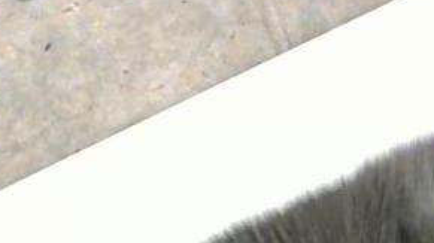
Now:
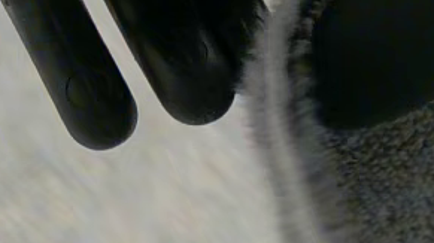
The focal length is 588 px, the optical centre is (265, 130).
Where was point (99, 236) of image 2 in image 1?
out of view
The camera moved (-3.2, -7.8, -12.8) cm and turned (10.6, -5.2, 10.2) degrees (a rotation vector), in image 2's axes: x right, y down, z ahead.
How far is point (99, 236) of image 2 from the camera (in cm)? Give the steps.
In image 1: out of view, so can't triangulate
Depth ≈ 65.0 cm
